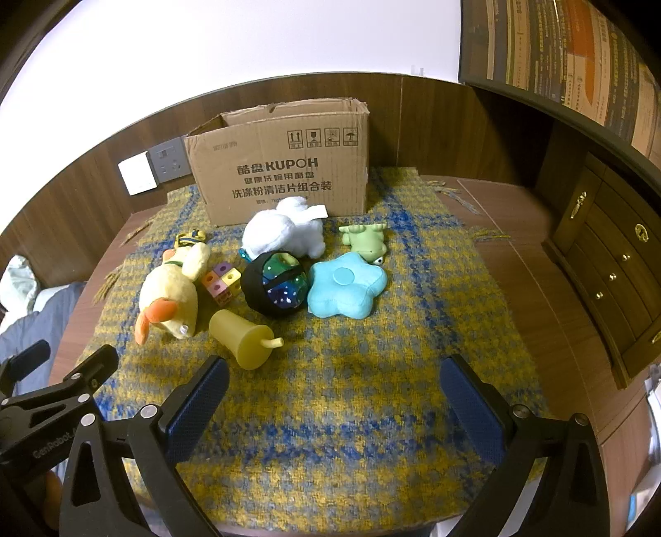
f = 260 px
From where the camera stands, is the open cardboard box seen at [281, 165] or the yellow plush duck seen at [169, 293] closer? yellow plush duck
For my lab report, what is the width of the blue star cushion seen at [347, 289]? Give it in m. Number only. 0.071
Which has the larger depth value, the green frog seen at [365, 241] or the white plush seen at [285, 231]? green frog
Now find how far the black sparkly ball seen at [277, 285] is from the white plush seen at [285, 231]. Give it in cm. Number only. 4.6
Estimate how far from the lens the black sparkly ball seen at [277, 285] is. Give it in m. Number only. 0.212
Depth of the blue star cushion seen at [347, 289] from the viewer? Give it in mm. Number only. 234
